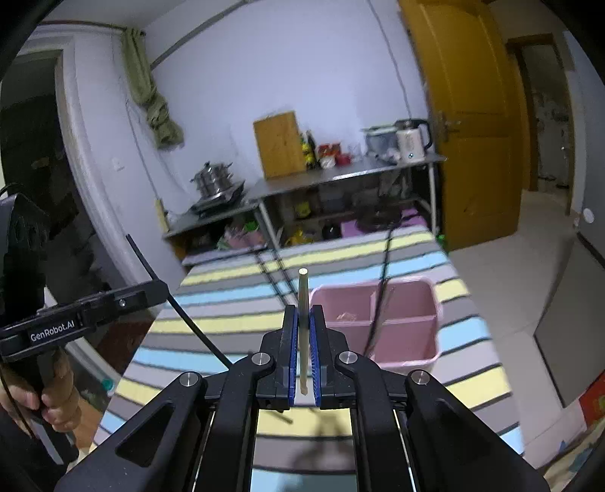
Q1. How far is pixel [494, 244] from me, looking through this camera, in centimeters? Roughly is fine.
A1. ~132 cm.

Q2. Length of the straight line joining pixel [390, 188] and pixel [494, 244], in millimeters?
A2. ~955 mm.

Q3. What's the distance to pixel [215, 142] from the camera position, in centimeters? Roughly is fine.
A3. ~150 cm.

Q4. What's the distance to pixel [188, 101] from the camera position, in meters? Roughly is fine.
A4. ~1.32 m.

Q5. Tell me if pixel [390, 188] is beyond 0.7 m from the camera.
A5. Yes.

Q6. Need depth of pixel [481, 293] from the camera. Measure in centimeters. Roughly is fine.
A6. ~105 cm.

